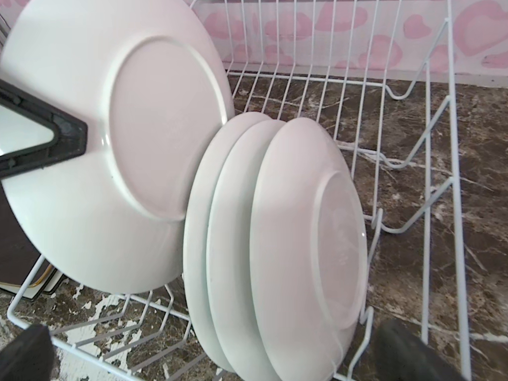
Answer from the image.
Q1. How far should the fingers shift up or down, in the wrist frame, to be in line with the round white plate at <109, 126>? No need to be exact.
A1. Up: 0.02 m

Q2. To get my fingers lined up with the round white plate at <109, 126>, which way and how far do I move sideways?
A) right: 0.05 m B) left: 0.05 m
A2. B

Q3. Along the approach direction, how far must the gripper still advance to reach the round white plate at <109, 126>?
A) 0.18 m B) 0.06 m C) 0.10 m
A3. C

